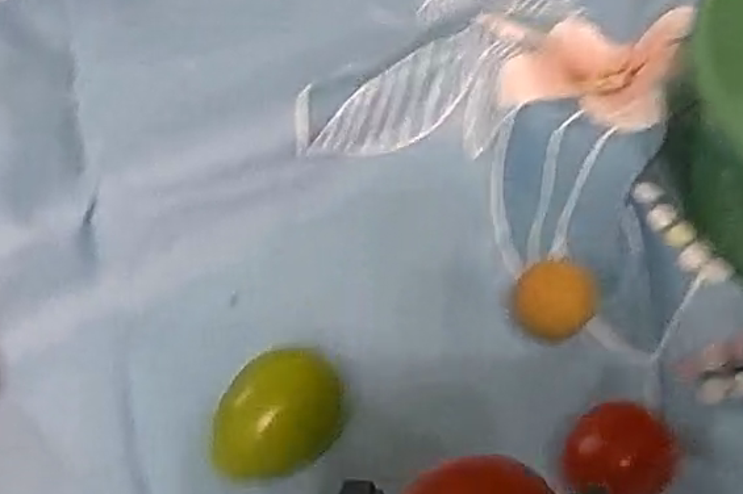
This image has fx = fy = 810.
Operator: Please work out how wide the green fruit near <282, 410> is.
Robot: About 3.7 cm.
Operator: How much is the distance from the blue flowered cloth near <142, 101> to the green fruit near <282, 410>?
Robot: About 18.3 cm.
